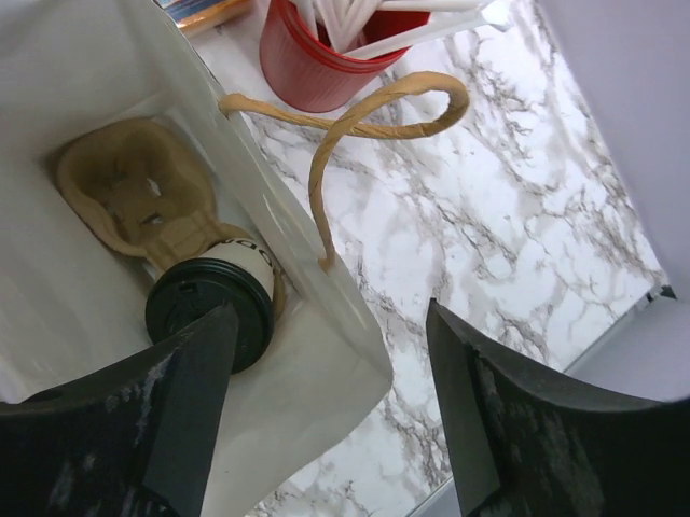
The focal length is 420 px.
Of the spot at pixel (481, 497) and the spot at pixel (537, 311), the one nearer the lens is the spot at pixel (481, 497).
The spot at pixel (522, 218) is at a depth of 20.2in.
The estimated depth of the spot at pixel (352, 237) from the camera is 18.0in.
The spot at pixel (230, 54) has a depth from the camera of 15.8in.
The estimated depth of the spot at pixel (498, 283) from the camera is 20.3in.
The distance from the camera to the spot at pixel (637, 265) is 22.6in.
